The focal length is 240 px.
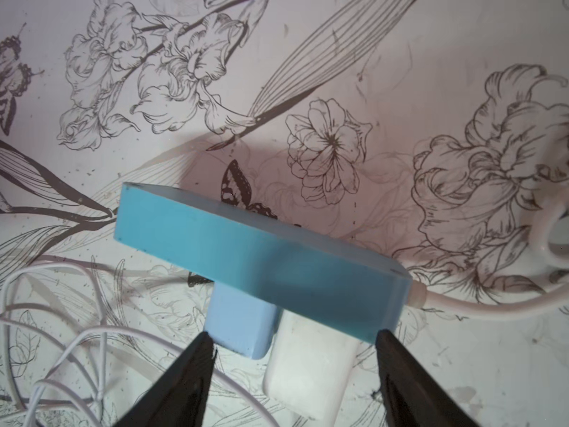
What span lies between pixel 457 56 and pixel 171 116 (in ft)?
0.641

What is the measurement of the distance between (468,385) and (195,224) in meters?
0.176

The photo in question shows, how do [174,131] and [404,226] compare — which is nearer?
[404,226]

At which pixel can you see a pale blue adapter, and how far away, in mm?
[239,325], 146 mm

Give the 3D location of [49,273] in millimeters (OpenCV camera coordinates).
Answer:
(-203, 49, 217)

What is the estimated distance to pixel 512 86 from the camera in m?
0.130

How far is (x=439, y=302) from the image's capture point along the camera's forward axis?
13.9cm

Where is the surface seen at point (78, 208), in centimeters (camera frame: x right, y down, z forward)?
(-17.3, -0.4, 20.8)

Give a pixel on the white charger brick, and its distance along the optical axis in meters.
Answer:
[309, 373], 0.136 meters

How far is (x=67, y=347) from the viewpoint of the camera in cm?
19.4

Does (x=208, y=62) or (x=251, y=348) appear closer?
(x=251, y=348)

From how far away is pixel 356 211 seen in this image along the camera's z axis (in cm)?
15.2

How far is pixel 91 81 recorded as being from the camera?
205mm

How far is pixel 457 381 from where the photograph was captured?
13.8 cm

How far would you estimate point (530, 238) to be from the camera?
0.413 ft

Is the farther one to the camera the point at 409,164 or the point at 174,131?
the point at 174,131

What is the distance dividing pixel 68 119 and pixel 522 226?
0.338 m

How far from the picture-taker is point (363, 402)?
15.2 cm

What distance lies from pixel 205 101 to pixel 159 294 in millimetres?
141
